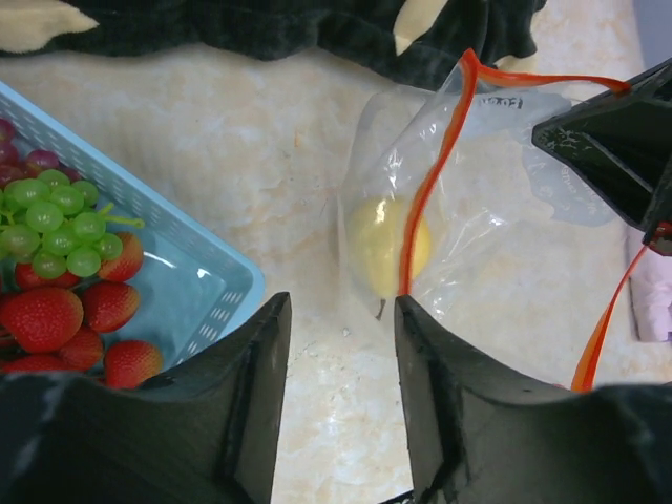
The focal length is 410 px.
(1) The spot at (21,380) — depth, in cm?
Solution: 3.4 centimeters.
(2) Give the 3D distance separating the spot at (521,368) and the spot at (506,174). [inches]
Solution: 9.1 inches.
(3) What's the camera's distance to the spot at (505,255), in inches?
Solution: 19.0 inches.
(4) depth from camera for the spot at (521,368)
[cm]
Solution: 47.4 centimeters.
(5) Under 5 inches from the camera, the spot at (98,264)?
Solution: No.
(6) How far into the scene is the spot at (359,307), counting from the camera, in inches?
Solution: 15.6 inches.
